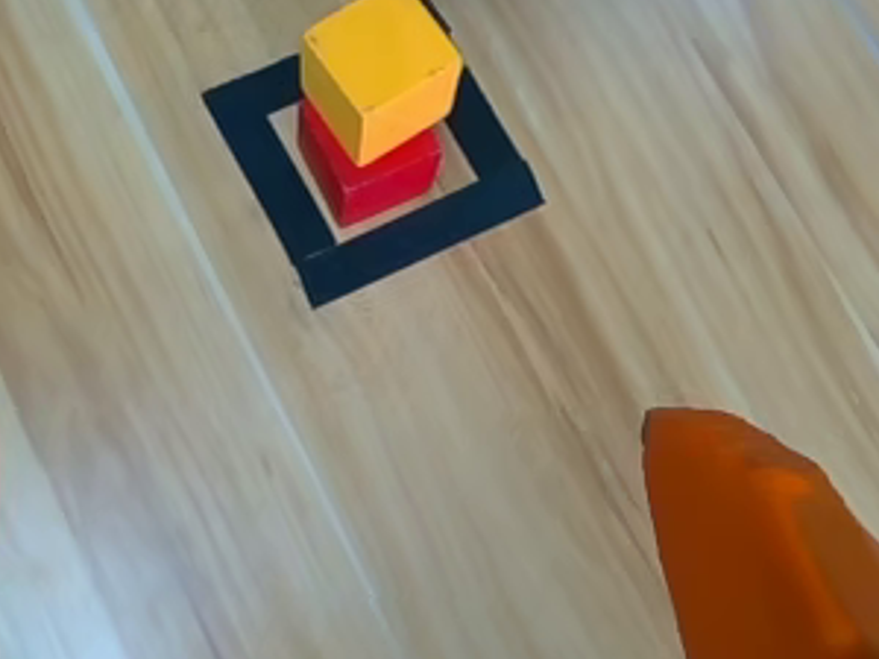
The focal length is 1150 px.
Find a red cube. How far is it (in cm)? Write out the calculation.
Pixel: (402, 174)
Edge pixels: (307, 160), (433, 186)
Size in the image = sqrt((433 - 307)**2 + (186 - 160)**2) = 129 px
Physical size ~ 5.0 cm
Distance = focal length * physical size / size in the image = 1150 * 5.0 / 129 = 44.6 cm
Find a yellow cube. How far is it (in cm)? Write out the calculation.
Pixel: (382, 68)
Edge pixels: (320, 112), (444, 29)
Size in the image = sqrt((444 - 320)**2 + (112 - 29)**2) = 149 px
Physical size ~ 5.0 cm
Distance = focal length * physical size / size in the image = 1150 * 5.0 / 149 = 38.6 cm
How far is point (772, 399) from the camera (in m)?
0.438
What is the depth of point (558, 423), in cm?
43.7
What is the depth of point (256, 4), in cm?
47.6
